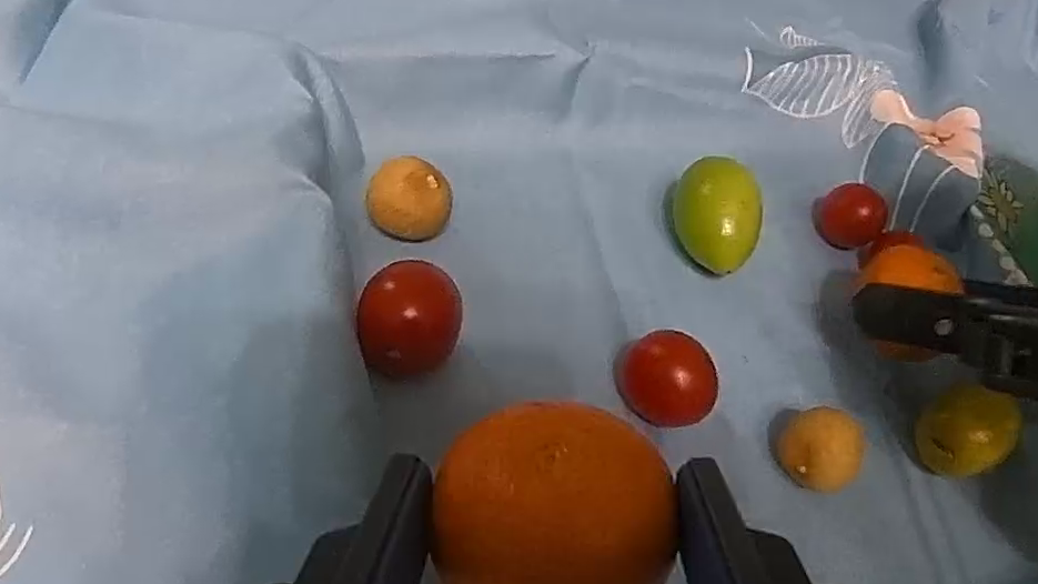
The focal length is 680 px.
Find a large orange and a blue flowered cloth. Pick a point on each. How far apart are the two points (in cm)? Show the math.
Large orange: at (556, 523), depth ≈ 10.1 cm
Blue flowered cloth: at (447, 21), depth ≈ 25.2 cm
Difference in the image plane ≈ 15.3 cm
Depth difference = 25.2 − 10.1 = 15.1 cm
Distance = √(difference in the image plane² + depth difference²) = √(15.3² + 15.1²) = 21.5 cm
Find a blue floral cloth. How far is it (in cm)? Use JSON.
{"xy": [138, 199], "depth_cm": 17.2}
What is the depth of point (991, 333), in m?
0.146
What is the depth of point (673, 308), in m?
0.231
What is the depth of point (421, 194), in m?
0.206
